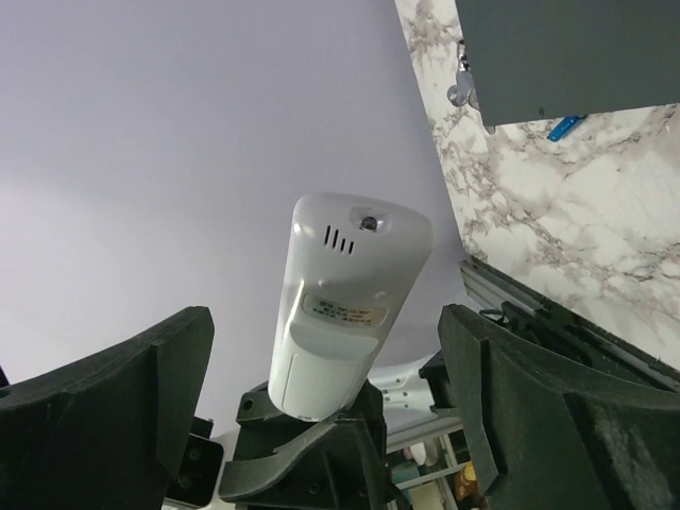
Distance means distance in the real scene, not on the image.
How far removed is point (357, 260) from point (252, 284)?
68.2cm

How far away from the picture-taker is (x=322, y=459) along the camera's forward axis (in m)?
0.231

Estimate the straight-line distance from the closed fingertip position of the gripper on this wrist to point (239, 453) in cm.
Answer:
18.0

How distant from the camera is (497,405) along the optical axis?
0.317 ft

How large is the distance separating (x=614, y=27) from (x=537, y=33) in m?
0.067

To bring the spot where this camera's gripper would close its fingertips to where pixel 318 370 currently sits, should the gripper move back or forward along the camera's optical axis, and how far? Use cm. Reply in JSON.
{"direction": "forward", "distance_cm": 2.5}

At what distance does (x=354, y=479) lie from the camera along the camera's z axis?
0.242 meters

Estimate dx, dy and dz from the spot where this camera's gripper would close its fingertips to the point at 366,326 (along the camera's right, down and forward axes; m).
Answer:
(0.014, 0.005, 0.001)

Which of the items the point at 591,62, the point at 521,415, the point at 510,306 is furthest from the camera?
the point at 510,306

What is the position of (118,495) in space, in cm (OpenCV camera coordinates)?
(-4.6, 4.9, 8.5)

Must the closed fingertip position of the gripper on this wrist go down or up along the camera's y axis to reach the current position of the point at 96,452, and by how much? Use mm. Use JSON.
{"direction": "down", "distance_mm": 17}

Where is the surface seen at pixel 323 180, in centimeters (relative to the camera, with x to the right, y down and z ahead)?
(-3.5, -13.9, 75.4)

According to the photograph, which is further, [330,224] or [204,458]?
[204,458]

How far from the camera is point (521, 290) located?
551mm

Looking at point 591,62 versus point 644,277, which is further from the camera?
point 644,277

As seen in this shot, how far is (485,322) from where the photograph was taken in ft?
0.379

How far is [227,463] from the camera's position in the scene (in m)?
0.267

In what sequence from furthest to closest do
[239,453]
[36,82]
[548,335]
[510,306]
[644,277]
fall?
[36,82] > [510,306] > [548,335] > [644,277] > [239,453]

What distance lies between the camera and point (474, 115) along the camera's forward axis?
1.651 ft

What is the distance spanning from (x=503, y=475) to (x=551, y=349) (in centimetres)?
43.6

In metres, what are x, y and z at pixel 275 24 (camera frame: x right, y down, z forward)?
(-0.114, -0.393, 0.700)

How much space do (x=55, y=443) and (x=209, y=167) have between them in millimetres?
725

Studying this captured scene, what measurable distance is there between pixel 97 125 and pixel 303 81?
14.41 inches

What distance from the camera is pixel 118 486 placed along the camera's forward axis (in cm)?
8.5

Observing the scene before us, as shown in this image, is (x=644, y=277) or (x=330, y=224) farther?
(x=644, y=277)

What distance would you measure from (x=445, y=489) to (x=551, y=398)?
2.952 m

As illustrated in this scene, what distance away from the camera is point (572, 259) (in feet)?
1.285
